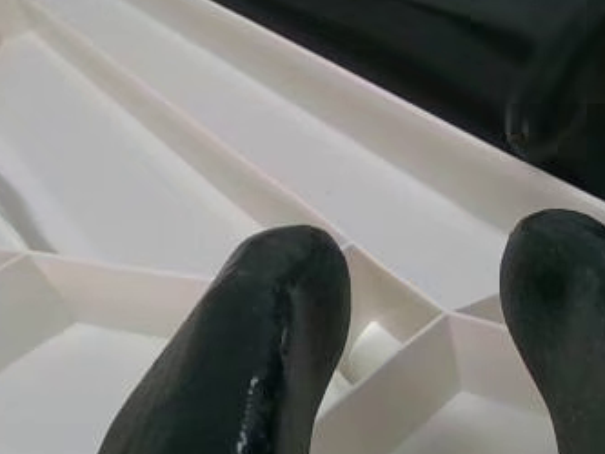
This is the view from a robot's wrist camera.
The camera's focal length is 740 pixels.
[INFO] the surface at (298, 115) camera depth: 0.29 meters
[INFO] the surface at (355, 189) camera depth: 0.24 meters
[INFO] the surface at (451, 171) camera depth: 0.23 meters
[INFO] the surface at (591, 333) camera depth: 0.07 meters
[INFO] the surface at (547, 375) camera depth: 0.09 meters
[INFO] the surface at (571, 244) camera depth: 0.08 meters
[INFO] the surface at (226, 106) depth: 0.30 meters
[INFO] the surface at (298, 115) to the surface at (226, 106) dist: 0.04 meters
